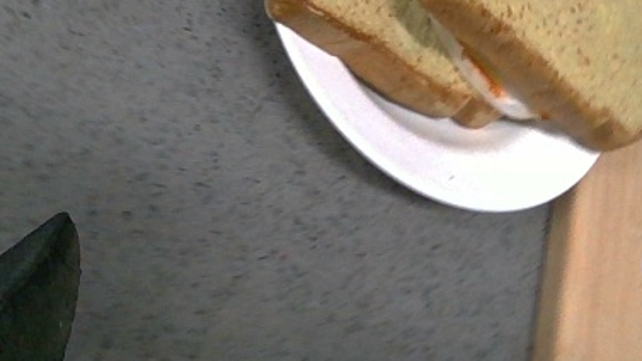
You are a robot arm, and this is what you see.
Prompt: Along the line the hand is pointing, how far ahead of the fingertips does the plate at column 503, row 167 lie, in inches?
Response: 6.8 in

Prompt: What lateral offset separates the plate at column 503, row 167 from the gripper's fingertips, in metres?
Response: right 0.082 m

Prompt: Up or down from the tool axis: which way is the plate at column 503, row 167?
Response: down

